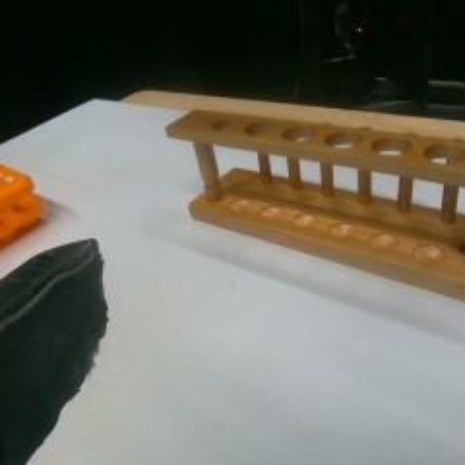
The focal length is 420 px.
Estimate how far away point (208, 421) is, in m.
0.21
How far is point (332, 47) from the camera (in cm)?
180.4
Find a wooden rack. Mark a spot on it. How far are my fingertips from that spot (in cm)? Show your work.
Where the fingertips would meet: pixel (298, 256), depth ≈ 11.2 cm
Wooden rack: pixel (438, 248), depth ≈ 27.0 cm
Forward = object depth - fingertip depth = 27.0 - 11.2 = 15.8 cm
Right of the fingertips ≈ 10.3 cm
Down from the fingertips ≈ 0.4 cm
Total distance = √(forward² + right² + down²) = √(15.8² + 10.3² + 0.4²) = 18.9 cm
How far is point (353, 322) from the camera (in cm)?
25.1
